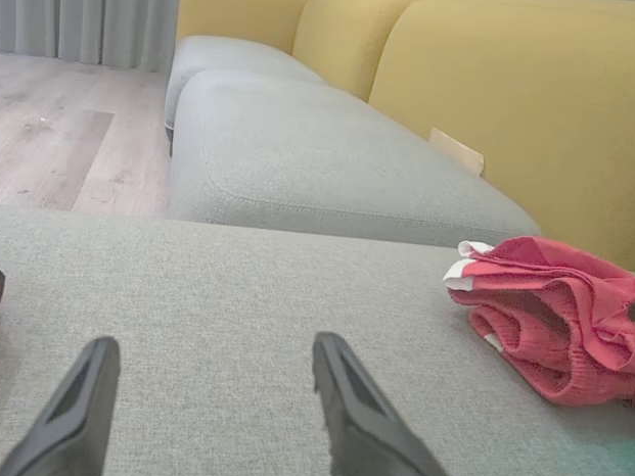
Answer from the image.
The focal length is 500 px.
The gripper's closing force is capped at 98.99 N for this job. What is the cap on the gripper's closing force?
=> 98.99 N
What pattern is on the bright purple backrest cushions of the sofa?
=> The backrests are plain yellow, not purple
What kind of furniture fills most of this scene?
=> A sofa with grey seats
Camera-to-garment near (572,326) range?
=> From the lens, the garment near (572,326) is about 32.3 centimeters away.
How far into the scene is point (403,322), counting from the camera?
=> The photo places point (403,322) at a depth of 37.0 centimeters.
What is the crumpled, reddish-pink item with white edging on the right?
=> A folded piece of fabric, likely clothing
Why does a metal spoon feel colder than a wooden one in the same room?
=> Metal conducts heat away from your hand faster than wood does.
